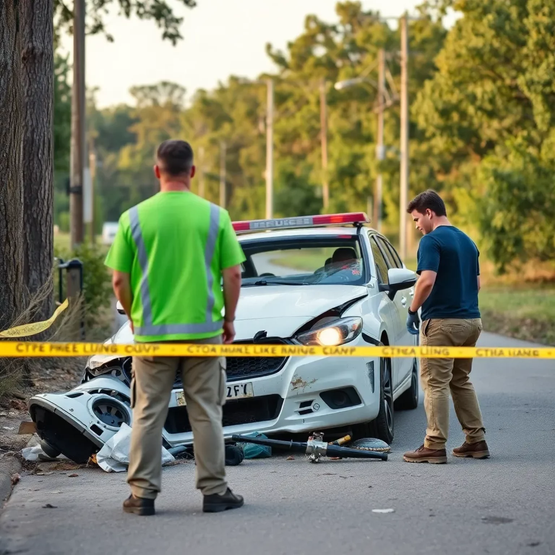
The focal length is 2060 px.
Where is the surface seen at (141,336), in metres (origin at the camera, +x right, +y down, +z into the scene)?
(-0.69, 0.30, 10.47)

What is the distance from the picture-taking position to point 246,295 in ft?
50.9

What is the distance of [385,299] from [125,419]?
3.00 meters

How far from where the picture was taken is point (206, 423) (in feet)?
34.3

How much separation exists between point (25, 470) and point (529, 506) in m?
4.06

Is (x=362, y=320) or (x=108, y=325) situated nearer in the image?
(x=362, y=320)

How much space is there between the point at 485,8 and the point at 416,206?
128 feet

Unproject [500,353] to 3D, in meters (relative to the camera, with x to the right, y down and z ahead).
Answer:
(1.32, 0.45, 12.20)

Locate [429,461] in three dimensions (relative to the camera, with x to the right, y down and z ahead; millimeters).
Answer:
(998, 1211, 13541)

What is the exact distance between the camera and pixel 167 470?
13.3 metres

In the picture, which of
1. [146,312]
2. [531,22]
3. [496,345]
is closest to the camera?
[146,312]

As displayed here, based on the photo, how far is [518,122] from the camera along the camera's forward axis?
55.1 metres

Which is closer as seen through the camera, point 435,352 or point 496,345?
point 435,352

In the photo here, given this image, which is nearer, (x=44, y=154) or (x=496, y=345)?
(x=44, y=154)

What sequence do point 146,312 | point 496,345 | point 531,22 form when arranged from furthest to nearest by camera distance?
point 531,22 > point 496,345 > point 146,312

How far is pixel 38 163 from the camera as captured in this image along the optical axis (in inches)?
898

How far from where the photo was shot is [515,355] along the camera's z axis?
12.1 m

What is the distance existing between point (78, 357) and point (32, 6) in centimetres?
551

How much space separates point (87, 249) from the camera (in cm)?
3312

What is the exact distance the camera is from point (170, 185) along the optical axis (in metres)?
10.5

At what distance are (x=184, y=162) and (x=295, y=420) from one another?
3.73m

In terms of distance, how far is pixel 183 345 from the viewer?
1039 cm

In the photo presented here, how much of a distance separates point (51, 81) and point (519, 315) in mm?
14044
